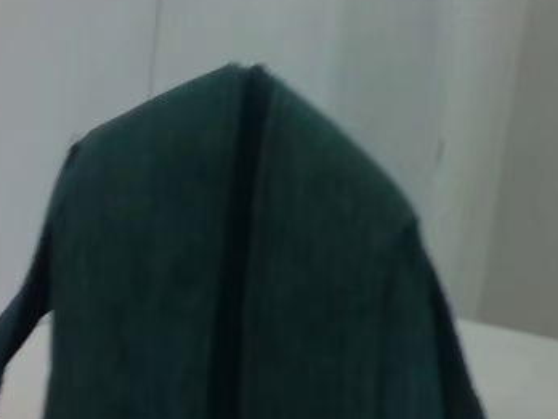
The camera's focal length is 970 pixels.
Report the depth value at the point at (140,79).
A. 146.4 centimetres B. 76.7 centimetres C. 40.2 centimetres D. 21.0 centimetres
B
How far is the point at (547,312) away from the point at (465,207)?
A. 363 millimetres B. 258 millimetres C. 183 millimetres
B
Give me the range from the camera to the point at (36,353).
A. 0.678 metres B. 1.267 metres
A
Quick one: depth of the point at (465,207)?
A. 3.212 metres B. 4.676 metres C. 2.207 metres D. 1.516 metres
D
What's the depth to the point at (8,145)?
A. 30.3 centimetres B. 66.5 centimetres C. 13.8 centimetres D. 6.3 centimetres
B
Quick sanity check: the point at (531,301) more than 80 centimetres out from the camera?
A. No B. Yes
B
